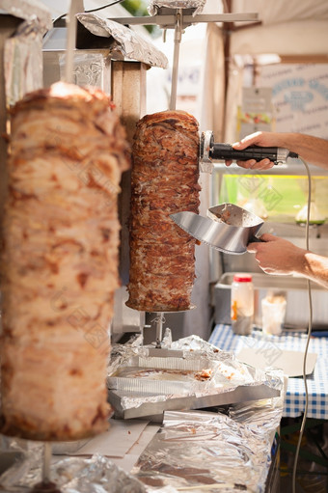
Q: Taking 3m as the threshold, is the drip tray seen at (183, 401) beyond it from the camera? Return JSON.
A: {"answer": false}
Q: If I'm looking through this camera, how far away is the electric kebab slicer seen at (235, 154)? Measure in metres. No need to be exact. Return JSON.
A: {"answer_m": 2.0}
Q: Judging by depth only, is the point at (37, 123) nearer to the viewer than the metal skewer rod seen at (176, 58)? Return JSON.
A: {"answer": true}
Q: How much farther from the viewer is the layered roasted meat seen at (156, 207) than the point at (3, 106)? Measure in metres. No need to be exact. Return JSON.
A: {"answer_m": 0.4}
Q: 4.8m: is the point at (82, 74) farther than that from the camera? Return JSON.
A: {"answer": false}
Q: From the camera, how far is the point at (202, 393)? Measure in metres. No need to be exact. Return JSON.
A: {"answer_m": 1.9}
